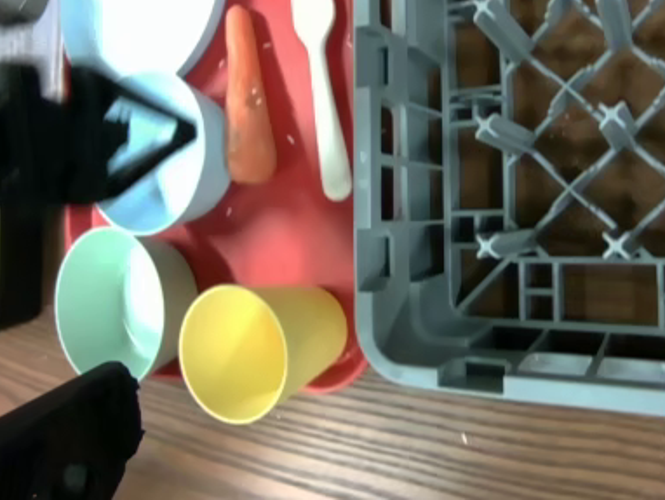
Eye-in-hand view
> am i left of the carrot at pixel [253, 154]
Write 1 for yes and 0 for no.
0
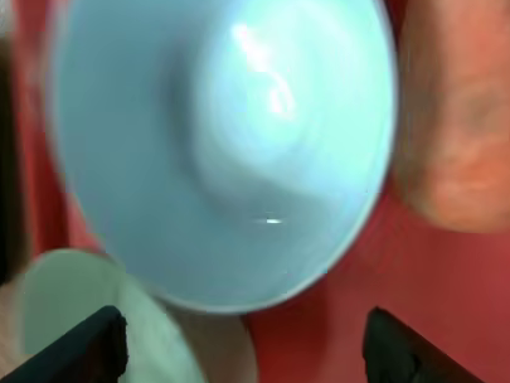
> am i left of the carrot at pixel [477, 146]
Write 1 for yes and 0 for no.
1
